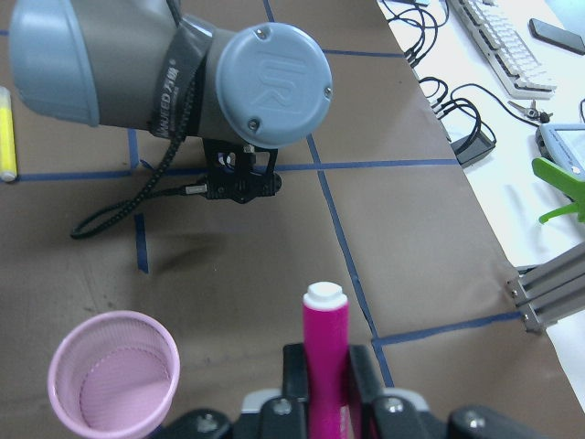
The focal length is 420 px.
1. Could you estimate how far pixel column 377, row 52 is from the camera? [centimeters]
about 76.0 centimeters
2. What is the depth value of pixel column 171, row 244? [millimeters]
about 473 millimeters
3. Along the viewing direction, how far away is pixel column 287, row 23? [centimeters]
about 73.7 centimeters
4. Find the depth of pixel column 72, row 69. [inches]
about 9.7 inches
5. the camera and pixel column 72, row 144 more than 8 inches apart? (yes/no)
yes
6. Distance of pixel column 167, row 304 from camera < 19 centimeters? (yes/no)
no
